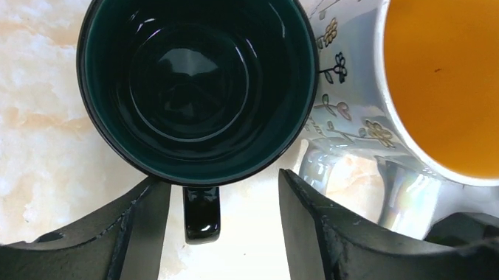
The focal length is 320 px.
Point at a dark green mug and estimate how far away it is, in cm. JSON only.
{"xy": [197, 70], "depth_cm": 15.4}
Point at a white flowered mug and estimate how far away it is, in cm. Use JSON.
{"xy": [421, 55], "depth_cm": 17.1}
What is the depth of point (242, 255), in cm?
21.7
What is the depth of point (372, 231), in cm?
7.8
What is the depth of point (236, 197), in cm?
21.2
